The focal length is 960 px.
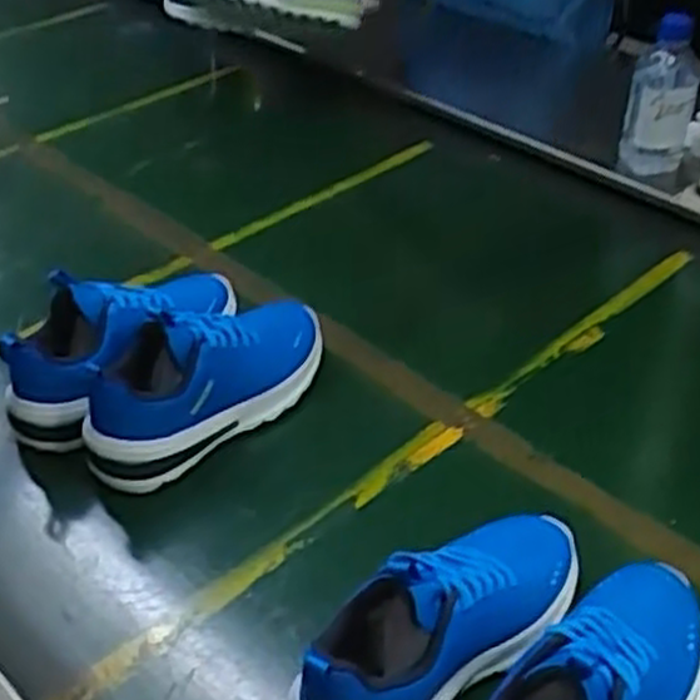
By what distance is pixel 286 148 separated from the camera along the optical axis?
1.225m

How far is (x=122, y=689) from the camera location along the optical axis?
60.7cm

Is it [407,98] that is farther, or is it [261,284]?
[407,98]

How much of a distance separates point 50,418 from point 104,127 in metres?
0.589

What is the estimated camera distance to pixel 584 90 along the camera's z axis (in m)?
1.516

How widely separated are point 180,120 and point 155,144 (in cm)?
4.5

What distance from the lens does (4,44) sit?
1521 millimetres

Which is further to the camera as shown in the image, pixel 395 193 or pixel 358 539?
pixel 395 193

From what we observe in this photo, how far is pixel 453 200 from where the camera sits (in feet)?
3.864

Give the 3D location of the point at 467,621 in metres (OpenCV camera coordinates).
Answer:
(0.068, 0.156, 0.549)

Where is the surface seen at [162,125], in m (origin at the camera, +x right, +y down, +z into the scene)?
(-0.239, -0.285, 1.218)

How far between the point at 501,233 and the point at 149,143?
453mm

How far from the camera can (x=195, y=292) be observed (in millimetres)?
889

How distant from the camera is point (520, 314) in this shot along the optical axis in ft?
3.918

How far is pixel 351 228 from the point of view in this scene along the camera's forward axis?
3.679 feet

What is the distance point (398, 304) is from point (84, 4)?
3.020 feet

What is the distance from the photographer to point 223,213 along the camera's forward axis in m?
1.284

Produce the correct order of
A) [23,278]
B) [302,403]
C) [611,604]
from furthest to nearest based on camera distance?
[23,278]
[302,403]
[611,604]

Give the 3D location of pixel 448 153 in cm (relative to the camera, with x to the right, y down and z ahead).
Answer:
(12.3, -24.4, 118.6)

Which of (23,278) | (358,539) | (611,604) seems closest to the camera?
(611,604)

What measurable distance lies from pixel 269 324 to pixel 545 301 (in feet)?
1.591

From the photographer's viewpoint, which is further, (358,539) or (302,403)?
(302,403)

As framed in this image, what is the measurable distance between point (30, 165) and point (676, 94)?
74.3 cm
